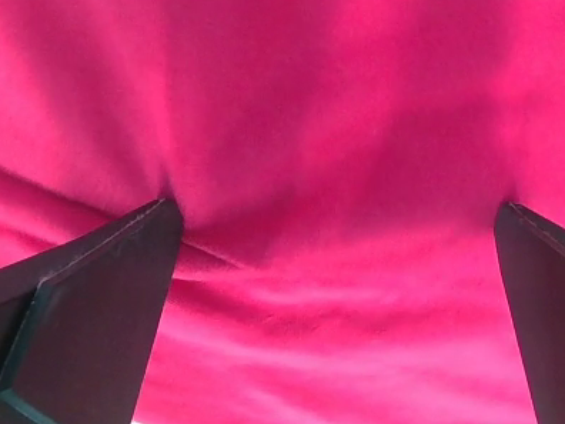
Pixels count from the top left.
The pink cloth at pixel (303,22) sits 0.05m from the gripper's fingertips.
